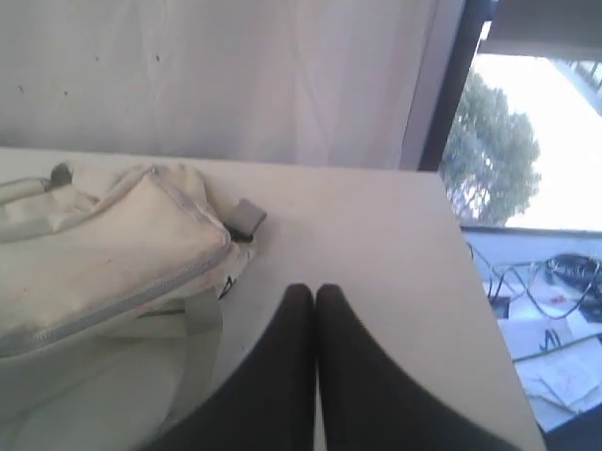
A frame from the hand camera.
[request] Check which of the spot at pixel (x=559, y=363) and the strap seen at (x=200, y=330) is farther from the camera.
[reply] the spot at pixel (x=559, y=363)
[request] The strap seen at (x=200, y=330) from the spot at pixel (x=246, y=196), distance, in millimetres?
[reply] 284 mm
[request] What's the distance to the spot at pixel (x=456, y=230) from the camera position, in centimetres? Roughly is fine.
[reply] 79 cm
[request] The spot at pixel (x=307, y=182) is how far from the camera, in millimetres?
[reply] 859 mm
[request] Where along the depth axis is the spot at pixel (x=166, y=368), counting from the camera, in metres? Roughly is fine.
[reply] 0.57 m
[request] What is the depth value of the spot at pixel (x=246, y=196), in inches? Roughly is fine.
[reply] 32 in
